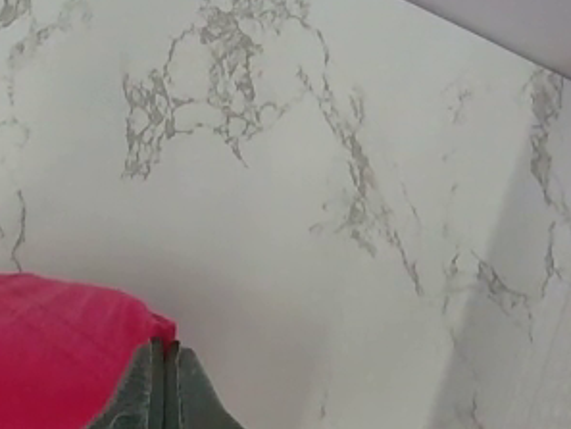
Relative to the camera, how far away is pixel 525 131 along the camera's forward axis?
0.393 m

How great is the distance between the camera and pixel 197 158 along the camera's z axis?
342mm

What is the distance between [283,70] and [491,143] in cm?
10.8

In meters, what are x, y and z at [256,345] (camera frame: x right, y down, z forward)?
(-0.013, 0.058, 0.333)

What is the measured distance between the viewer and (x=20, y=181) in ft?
1.039

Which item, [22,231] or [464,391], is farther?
[464,391]

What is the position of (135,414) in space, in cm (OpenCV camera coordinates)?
(-2.1, 2.8, 10.2)

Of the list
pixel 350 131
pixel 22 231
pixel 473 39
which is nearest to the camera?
pixel 22 231

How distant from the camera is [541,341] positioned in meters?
0.374

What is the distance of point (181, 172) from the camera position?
0.338 m

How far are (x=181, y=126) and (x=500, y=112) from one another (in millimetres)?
159

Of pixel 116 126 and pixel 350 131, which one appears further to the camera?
pixel 350 131

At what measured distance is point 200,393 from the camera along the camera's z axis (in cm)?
11.4

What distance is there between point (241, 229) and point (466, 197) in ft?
0.368

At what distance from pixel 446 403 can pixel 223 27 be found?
0.202 metres

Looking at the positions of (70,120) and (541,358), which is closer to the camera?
(70,120)

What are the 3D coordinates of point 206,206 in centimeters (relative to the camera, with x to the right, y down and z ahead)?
(-3.6, -0.3, 33.9)

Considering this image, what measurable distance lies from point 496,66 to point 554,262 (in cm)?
10.0

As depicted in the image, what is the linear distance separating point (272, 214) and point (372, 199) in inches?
1.94

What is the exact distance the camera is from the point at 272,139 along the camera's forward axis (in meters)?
0.354

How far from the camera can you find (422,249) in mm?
365

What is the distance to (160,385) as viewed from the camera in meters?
0.117

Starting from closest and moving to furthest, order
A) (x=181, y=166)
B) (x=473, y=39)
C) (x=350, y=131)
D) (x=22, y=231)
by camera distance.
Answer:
(x=22, y=231), (x=181, y=166), (x=350, y=131), (x=473, y=39)
